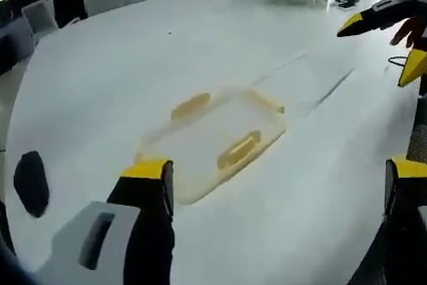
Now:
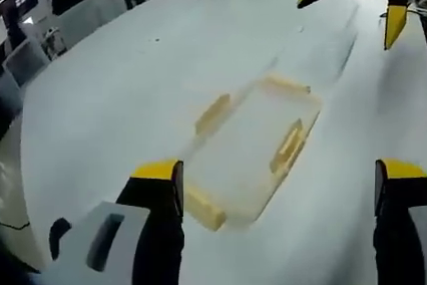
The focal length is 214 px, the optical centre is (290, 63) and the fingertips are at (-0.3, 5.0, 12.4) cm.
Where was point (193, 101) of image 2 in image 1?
[180, 93]
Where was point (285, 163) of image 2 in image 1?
[233, 164]
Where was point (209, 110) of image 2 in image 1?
[188, 102]
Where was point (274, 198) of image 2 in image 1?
[216, 191]
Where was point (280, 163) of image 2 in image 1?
[228, 162]
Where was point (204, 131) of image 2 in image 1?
[179, 120]
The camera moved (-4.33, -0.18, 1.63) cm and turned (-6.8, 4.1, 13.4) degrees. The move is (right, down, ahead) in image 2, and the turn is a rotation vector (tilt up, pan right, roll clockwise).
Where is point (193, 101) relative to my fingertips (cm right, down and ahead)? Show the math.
Same point in image 1: (180, 93)
Lens distortion: too large to triangulate
Depth by eye: about 27.8 cm
Right of the camera: about -13.8 cm
Down from the camera: about 5.5 cm
Offset = (right, down, depth) - fingertips = (-13.8, 5.5, 27.8) - (-0.3, 5.0, 12.4) = (-13.5, 0.5, 15.4) cm
Between the fingers? no
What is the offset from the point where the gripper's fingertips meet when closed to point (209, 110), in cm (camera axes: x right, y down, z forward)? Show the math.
Same point in image 1: (188, 102)
Lens distortion: too large to triangulate
Depth by eye: about 22.2 cm
Right of the camera: about -9.0 cm
Down from the camera: about 5.3 cm
Offset = (right, down, depth) - fingertips = (-9.0, 5.3, 22.2) - (-0.3, 5.0, 12.4) = (-8.7, 0.3, 9.8) cm
Between the fingers? no
